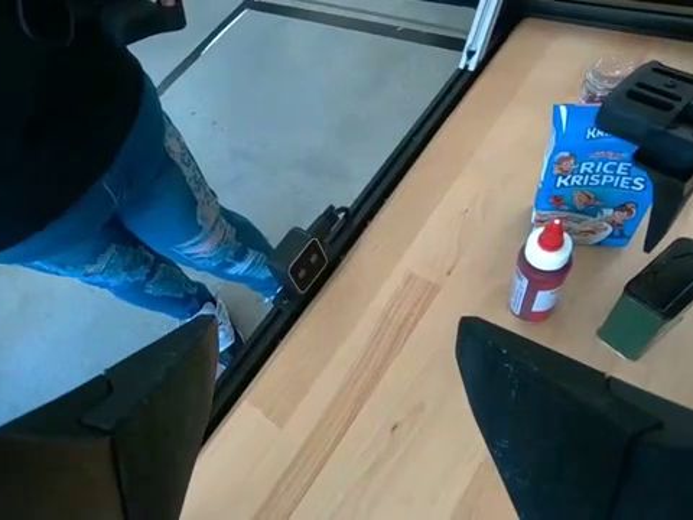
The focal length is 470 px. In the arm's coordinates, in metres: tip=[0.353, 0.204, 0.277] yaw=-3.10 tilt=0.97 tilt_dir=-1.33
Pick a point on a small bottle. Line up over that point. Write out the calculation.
Small bottle: at (546, 254)
Spot straight below the gripper: (423, 492)
Gap right in the image ≈ 0.104 m
Gap up in the image ≈ 0.128 m
Image right, in the arm's axes = (cos(yaw), sin(yaw)) = (cos(-3.10), sin(-3.10)) = (-0.999, -0.042)
Image up, in the arm's axes = (-sin(yaw), cos(yaw)) = (0.042, -0.999)
Move = gap right × image right + gap up × image up = 0.104 × (-0.999, -0.042) + 0.128 × (0.042, -0.999) = (-0.099, -0.132) m
Target = tip + move = (0.353, 0.204) + (-0.099, -0.132) = (0.254, 0.072) m
Distance to move = √((-0.099)² + (-0.132)²) = 0.165 m
Lined up before moving (within 0.02 m)? 0.165 ≥ 0.02, so no
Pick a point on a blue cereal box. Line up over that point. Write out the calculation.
Blue cereal box: at (594, 188)
Spot straight below the gripper: (423, 492)
Gap right in the image ≈ 0.156 m
Gap up in the image ≈ 0.189 m
Image right, in the arm's axes = (cos(yaw), sin(yaw)) = (cos(-3.10), sin(-3.10)) = (-0.999, -0.042)
Image up, in the arm's axes = (-sin(yaw), cos(yaw)) = (0.042, -0.999)
Move = gap right × image right + gap up × image up = 0.156 × (-0.999, -0.042) + 0.189 × (0.042, -0.999) = (-0.148, -0.195) m
Target = tip + move = (0.353, 0.204) + (-0.148, -0.195) = (0.205, 0.009) m
Distance to move = √((-0.148)² + (-0.195)²) = 0.245 m
Lined up before moving (within 0.02 m)? 0.245 ≥ 0.02, so no
